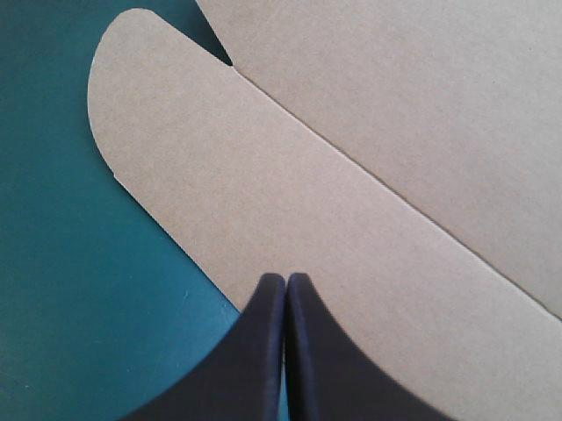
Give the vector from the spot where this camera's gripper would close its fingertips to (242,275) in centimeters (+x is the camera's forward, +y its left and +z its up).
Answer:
(11.1, 2.1, -1.4)

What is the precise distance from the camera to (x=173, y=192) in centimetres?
25.9

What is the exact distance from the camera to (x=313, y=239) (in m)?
0.243

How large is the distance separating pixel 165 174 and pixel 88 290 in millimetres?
78

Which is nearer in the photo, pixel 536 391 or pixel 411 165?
pixel 536 391

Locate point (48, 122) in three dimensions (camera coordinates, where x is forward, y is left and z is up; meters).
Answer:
(0.287, 0.152, 0.045)

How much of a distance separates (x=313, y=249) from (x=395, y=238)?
0.046 m

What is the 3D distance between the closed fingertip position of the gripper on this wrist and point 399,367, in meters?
0.117

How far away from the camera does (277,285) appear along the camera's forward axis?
10.9 cm

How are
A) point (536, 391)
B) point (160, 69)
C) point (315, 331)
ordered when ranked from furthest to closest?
point (160, 69) > point (536, 391) > point (315, 331)

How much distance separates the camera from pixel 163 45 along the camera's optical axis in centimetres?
31.7

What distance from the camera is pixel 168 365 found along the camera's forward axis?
21.3cm

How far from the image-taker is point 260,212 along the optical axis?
251 millimetres

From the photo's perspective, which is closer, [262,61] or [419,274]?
[419,274]

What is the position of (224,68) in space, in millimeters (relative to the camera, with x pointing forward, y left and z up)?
(305, 39, 85)

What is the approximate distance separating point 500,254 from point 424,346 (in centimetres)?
6.7

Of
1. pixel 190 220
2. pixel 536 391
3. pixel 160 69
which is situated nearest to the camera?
pixel 536 391

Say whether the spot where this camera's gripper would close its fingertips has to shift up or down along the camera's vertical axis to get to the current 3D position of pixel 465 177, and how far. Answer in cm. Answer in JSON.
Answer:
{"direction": "up", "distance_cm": 4.0}

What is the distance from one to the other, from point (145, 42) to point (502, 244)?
271 millimetres

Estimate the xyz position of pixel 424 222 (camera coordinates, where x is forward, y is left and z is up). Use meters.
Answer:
(0.245, -0.081, -0.018)

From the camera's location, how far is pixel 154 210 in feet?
0.832

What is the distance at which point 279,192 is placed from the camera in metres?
0.257

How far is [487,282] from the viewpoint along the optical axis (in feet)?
0.749

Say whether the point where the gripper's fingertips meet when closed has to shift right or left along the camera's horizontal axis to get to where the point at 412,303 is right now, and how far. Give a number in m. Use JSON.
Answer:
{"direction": "right", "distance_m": 0.067}

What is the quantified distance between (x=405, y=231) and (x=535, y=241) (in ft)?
0.226

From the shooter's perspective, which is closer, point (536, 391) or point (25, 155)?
point (536, 391)
